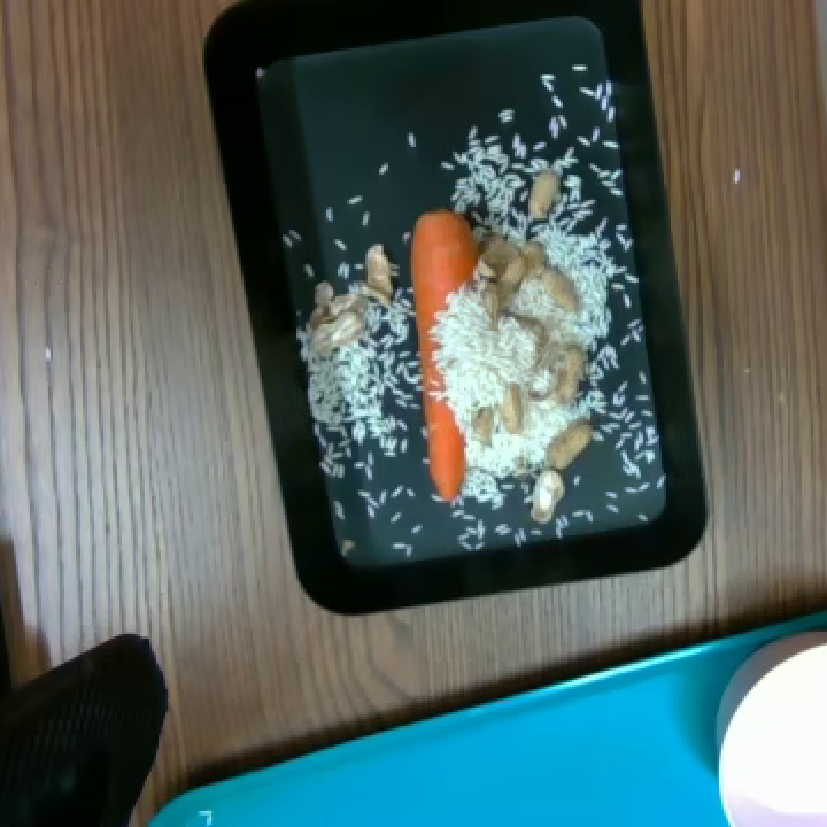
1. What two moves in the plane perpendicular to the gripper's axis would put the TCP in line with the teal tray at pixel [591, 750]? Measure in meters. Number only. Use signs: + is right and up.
[0.037, -0.249]
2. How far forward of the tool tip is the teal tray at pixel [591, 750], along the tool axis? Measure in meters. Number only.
0.196
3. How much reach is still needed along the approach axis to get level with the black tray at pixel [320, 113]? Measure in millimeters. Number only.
306
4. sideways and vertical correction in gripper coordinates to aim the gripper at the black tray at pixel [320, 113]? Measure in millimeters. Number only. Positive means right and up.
[-94, 46]
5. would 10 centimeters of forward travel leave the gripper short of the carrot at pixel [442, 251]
Yes.
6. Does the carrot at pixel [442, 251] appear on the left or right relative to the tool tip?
left
